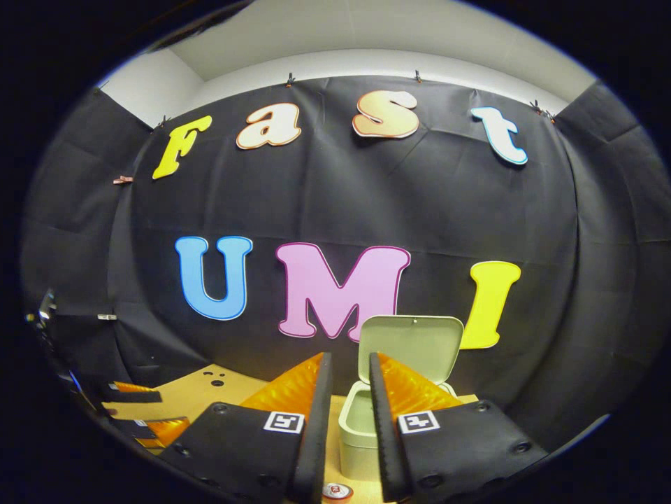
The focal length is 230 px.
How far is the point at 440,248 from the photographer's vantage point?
0.504 meters

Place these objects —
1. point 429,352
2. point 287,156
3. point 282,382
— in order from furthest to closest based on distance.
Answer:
point 287,156 > point 429,352 > point 282,382

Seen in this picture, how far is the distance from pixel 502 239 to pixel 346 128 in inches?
21.89

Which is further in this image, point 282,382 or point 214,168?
point 214,168

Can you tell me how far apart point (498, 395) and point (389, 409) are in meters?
0.888

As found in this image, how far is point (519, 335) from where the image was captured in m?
0.462

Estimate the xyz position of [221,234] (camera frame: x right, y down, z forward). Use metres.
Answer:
(-0.348, -0.061, 0.614)

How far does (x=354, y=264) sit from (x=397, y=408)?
0.479 metres

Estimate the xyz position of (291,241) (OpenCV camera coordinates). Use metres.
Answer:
(-0.117, -0.030, 0.578)

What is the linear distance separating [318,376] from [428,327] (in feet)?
0.995

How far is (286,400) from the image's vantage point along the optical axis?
0.084 meters

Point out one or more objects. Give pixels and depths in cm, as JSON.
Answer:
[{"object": "black cloth wall", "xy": [350, 202], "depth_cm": 54.9}]

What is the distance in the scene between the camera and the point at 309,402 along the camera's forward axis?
85mm

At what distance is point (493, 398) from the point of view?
0.497m

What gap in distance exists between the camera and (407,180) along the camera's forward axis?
522 millimetres

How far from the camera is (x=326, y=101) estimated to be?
57.1 centimetres

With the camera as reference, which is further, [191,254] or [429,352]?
[191,254]

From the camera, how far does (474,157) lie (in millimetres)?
482
